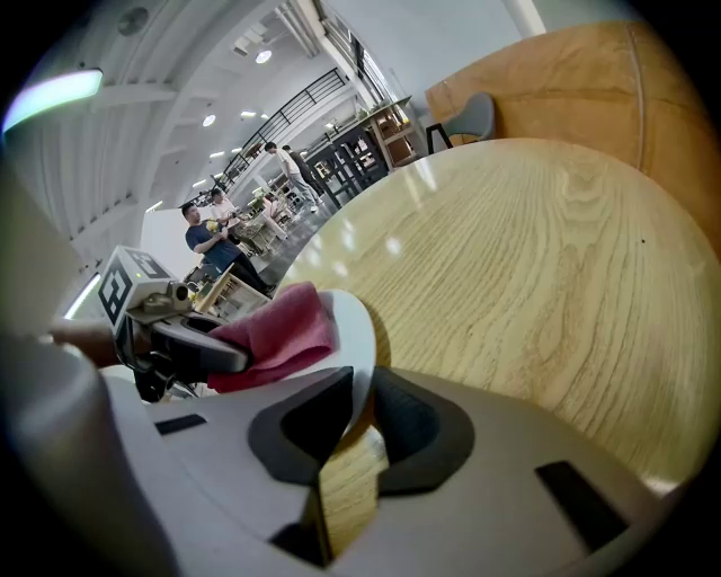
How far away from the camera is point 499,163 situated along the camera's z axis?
0.177m

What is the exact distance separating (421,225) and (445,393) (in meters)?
0.166

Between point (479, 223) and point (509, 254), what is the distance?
48 mm

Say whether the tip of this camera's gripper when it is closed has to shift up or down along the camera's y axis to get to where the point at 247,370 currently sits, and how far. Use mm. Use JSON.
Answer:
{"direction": "down", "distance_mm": 36}

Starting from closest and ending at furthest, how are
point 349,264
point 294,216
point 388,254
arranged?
point 388,254, point 349,264, point 294,216

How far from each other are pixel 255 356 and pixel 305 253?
22.6 centimetres

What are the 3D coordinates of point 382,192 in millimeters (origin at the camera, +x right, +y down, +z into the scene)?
(40, -180, 316)

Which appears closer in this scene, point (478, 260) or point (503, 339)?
point (503, 339)

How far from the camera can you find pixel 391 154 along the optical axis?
2.384 m

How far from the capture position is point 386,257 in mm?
180

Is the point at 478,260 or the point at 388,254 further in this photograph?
the point at 388,254

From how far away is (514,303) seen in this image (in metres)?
0.085

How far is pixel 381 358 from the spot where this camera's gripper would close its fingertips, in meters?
0.022

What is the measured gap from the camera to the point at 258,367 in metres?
0.142

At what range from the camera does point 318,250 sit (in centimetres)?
29.8

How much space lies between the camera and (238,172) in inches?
158.23

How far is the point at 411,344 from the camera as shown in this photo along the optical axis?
109mm

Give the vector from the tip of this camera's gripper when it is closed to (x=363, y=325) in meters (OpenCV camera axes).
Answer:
(0.007, -0.019, 0.025)

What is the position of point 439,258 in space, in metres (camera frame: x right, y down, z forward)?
(0.067, -0.020, 0.140)

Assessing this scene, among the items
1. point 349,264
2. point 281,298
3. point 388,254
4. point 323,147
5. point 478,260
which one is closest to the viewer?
point 478,260

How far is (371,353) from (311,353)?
0.060m

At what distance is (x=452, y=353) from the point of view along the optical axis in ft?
0.296

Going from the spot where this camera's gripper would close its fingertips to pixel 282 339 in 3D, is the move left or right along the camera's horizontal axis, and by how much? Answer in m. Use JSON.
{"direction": "left", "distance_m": 0.073}

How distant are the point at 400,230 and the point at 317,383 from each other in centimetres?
18.0

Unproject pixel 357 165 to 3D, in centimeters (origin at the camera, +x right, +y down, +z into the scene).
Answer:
(-7.6, -174.2, 223.9)

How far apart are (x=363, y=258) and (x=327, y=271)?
0.195 feet

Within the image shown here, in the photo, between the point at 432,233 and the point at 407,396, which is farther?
the point at 432,233
